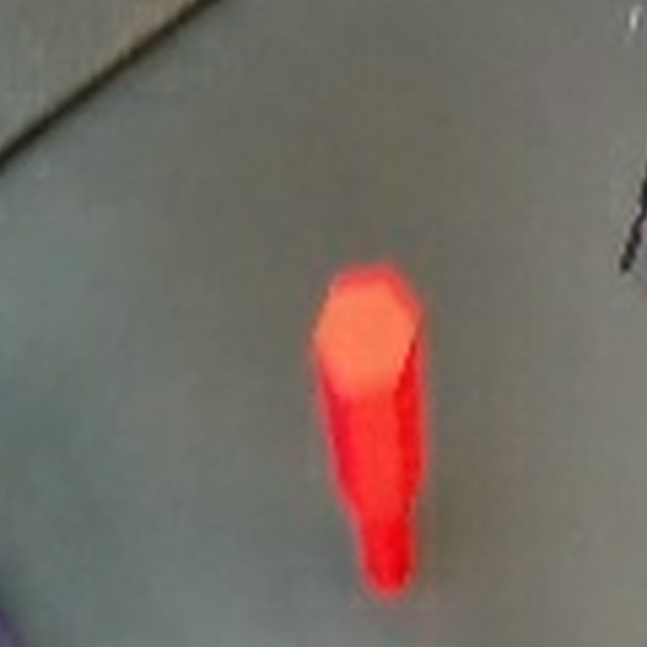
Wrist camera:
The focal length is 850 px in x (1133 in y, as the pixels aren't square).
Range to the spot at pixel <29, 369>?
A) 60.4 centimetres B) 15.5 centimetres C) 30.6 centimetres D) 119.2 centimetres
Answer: C
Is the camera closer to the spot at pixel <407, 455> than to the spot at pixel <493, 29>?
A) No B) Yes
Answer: B
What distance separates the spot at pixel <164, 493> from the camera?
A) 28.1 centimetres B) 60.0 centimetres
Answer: A
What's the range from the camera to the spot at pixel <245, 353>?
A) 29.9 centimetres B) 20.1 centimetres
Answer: A
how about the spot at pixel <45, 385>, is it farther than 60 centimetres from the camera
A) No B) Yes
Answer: A
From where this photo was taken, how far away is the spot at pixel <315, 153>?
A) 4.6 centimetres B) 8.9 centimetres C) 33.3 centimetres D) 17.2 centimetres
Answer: C
